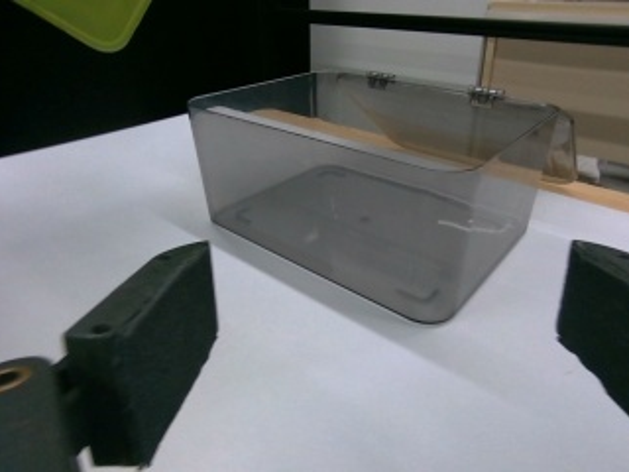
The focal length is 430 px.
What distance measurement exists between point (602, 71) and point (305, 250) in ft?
4.248

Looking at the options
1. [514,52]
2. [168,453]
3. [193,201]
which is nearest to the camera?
[168,453]

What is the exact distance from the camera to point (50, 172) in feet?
1.574

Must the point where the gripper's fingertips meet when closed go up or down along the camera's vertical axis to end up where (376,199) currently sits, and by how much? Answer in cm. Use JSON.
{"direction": "up", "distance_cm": 2.6}

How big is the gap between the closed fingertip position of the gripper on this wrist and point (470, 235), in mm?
130

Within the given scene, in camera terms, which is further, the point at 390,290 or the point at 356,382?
the point at 390,290

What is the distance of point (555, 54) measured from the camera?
1.218 metres

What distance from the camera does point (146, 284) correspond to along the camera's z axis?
7.9cm

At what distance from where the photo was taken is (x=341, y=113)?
1.404 feet

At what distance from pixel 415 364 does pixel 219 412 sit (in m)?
0.101

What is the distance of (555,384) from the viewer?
20.6 cm

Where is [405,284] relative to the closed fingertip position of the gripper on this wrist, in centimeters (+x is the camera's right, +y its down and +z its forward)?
(3.4, 2.1, 12.9)

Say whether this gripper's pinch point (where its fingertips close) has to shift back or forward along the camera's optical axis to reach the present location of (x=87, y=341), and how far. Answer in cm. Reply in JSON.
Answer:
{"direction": "back", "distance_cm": 4.7}

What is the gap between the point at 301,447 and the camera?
0.189 metres

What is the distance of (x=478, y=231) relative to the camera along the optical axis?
0.232m

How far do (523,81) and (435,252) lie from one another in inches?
52.98

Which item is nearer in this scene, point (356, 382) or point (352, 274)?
point (356, 382)

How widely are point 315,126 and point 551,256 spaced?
24.5 centimetres

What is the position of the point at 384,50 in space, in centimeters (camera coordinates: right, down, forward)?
(25.8, -68.1, 154.5)

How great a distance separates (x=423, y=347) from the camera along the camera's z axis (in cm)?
23.4

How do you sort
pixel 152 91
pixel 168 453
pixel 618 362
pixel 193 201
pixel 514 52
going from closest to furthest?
1. pixel 618 362
2. pixel 168 453
3. pixel 193 201
4. pixel 152 91
5. pixel 514 52

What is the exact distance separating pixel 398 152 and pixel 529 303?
0.661ft

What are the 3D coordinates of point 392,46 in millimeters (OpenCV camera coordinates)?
(283, -687, 1522)

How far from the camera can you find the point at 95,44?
264 millimetres

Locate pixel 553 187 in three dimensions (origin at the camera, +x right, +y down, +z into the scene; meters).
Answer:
(0.242, -0.049, 0.412)

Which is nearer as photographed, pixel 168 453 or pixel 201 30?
pixel 168 453
